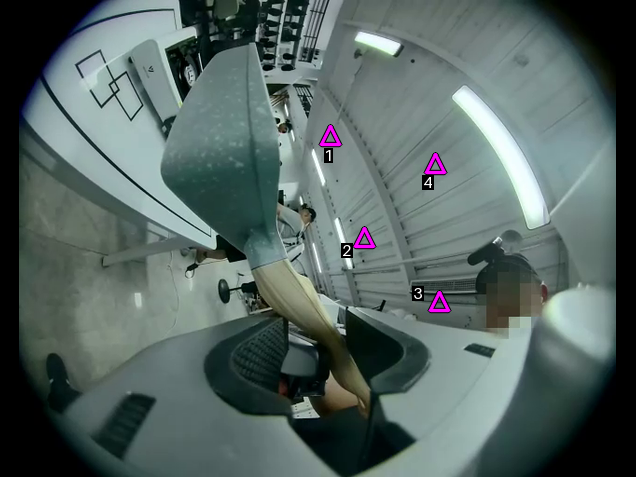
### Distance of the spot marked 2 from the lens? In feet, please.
9.6 feet

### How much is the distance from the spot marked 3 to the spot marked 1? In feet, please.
13.1 feet

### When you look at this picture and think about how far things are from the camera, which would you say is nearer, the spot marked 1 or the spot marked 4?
The spot marked 4

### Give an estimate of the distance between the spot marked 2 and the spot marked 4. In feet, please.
6.3 feet

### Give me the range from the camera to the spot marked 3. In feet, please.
4.1 feet

